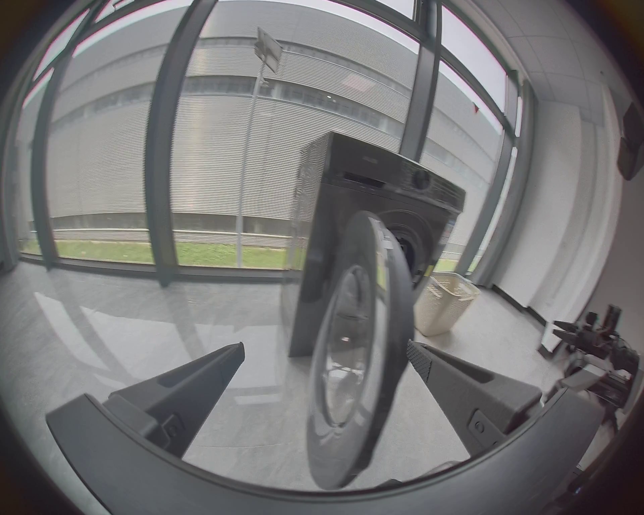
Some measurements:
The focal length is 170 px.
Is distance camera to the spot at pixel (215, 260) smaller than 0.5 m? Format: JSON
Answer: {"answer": false}
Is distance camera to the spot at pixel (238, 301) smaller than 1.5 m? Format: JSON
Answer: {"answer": true}
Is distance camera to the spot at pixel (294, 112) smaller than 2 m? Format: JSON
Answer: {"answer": true}
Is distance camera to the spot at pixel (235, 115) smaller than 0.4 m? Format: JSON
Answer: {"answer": false}
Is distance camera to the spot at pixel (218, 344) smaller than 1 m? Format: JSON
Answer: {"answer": true}
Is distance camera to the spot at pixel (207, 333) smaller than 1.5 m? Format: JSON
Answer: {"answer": true}
